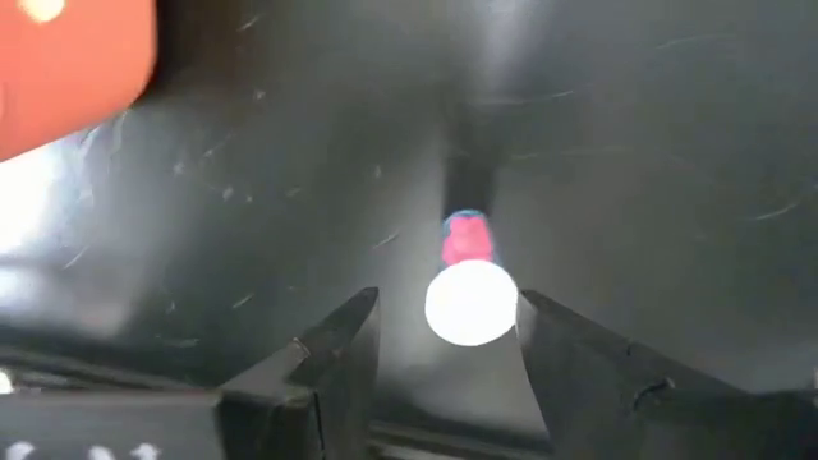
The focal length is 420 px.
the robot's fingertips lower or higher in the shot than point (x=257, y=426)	higher
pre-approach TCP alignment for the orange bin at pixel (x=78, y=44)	left: 4.4 inches / up: 2.6 inches
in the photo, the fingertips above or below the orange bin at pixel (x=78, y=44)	below
